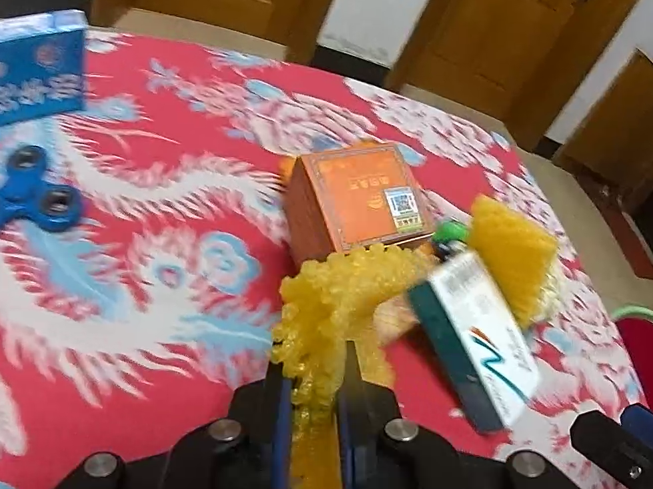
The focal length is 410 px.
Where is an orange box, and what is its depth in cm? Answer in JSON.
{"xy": [358, 206], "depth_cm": 16.7}
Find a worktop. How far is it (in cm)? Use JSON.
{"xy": [71, 312], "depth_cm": 15.7}
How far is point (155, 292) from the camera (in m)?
0.18
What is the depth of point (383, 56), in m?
1.65
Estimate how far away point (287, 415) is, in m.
0.09
